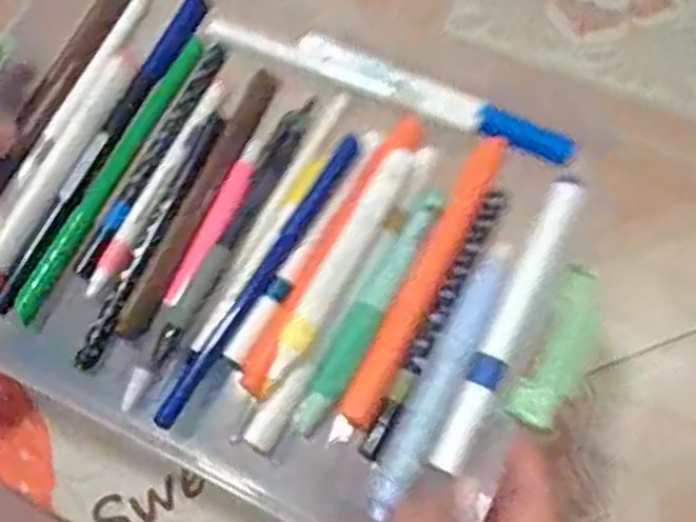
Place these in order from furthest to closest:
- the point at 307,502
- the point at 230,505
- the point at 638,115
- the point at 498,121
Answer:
the point at 638,115 → the point at 230,505 → the point at 498,121 → the point at 307,502

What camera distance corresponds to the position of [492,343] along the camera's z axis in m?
0.33

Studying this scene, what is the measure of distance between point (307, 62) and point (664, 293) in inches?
12.59

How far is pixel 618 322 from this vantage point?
0.54 m

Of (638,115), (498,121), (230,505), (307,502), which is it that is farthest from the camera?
(638,115)

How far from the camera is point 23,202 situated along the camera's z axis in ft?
1.22

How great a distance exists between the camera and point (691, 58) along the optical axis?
66.7cm

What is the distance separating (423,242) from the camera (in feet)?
1.14

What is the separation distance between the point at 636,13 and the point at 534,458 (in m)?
0.52

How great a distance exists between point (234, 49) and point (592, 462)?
335 mm

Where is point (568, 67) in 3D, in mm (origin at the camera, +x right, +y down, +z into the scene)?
(179, -158, 652)

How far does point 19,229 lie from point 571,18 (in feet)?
1.66

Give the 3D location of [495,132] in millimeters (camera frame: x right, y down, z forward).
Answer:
(68, -59, 367)

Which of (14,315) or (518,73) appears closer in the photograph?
(14,315)

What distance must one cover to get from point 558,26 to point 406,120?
1.188 feet

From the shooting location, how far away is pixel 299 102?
384mm

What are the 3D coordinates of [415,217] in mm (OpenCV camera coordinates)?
(30, -19, 351)

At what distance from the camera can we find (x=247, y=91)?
38.7 centimetres

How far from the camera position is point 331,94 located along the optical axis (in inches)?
15.09

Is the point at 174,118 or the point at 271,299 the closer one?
the point at 271,299

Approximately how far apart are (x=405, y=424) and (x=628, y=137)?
382mm

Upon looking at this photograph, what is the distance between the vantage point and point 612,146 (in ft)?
1.97

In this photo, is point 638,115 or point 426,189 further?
point 638,115
